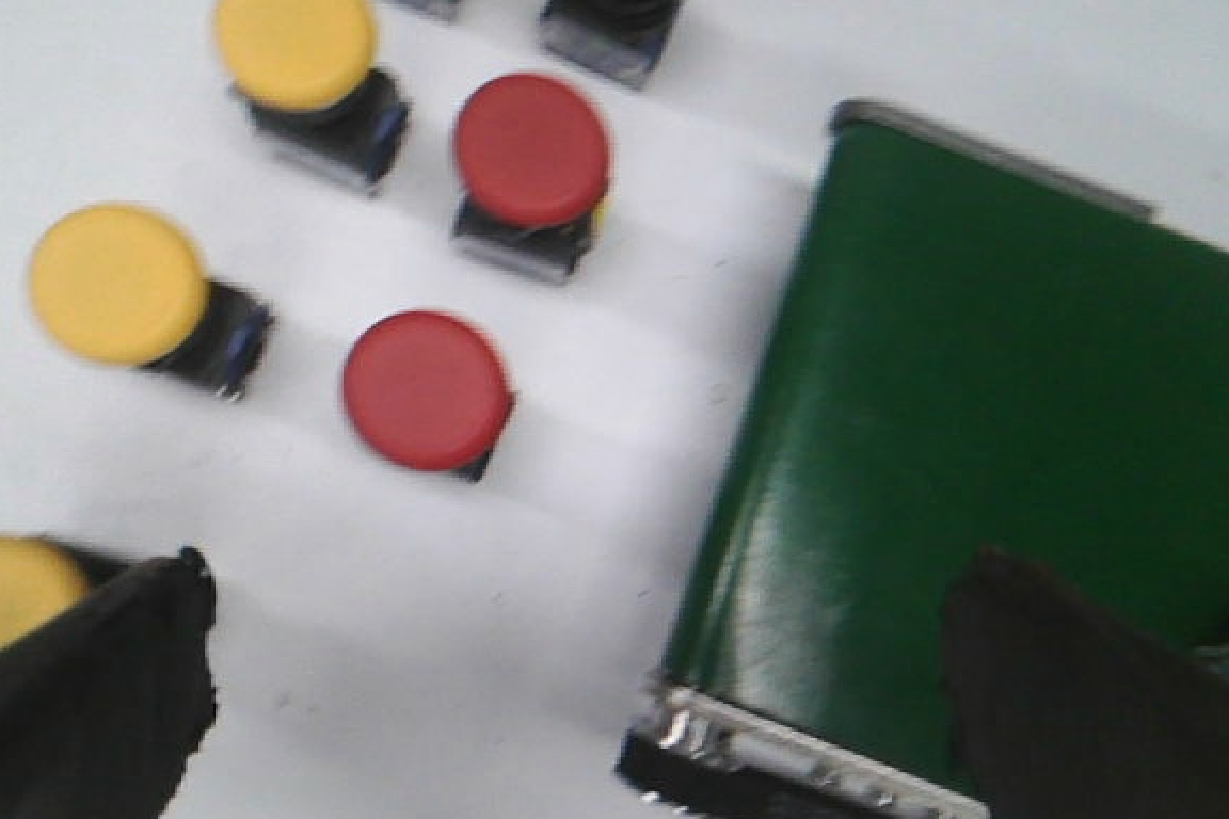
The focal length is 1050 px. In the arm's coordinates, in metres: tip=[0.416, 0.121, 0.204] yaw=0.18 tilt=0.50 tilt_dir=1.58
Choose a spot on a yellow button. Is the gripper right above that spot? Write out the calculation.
Yellow button: pixel (295, 28)
Spot straight below the gripper: (503, 588)
Gap right in the picture ≈ -0.057 m
Gap up in the picture ≈ 0.131 m
Picture right, in the arm's axes = (cos(yaw), sin(yaw)) = (cos(0.18), sin(0.18)) = (0.984, 0.179)
Picture up, in the arm's axes = (-sin(yaw), cos(yaw)) = (-0.179, 0.984)
Move = gap right × picture right + gap up × picture up = -0.057 × (0.984, 0.179) + 0.131 × (-0.179, 0.984) = (-0.080, 0.119) m
Goal = tip + move = (0.416, 0.121) + (-0.080, 0.119) = (0.336, 0.240) m
Length of the move = √((-0.080)² + 0.119²) = 0.143 m
Lined up (within 0.02 m)? 0.143 ≥ 0.02, so no
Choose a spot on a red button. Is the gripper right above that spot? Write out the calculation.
Red button: pixel (532, 146)
Spot straight below the gripper: (503, 588)
Gap right in the picture ≈ -0.002 m
Gap up in the picture ≈ 0.108 m
Picture right, in the arm's axes = (cos(yaw), sin(yaw)) = (cos(0.18), sin(0.18)) = (0.984, 0.179)
Picture up, in the arm's axes = (-sin(yaw), cos(yaw)) = (-0.179, 0.984)
Move = gap right × picture right + gap up × picture up = -0.002 × (0.984, 0.179) + 0.108 × (-0.179, 0.984) = (-0.021, 0.106) m
Goal = tip + move = (0.416, 0.121) + (-0.021, 0.106) = (0.395, 0.227) m
Length of the move = √((-0.021)² + 0.106²) = 0.108 m
Lined up (within 0.02 m)? 0.108 ≥ 0.02, so no
